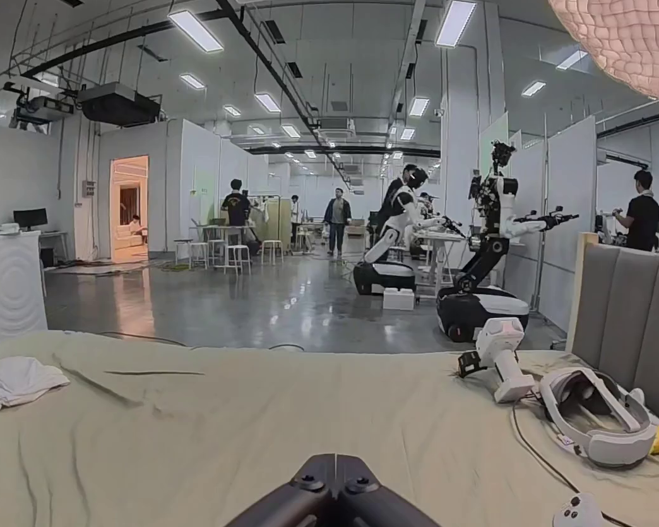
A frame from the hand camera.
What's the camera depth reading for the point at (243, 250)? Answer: 621 cm.
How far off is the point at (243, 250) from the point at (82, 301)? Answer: 306 cm.
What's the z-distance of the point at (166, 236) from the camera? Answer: 672 cm.
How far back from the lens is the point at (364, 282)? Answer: 404 cm.
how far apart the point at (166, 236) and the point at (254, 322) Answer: 468 cm.
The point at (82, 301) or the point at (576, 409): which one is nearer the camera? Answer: The point at (576, 409).
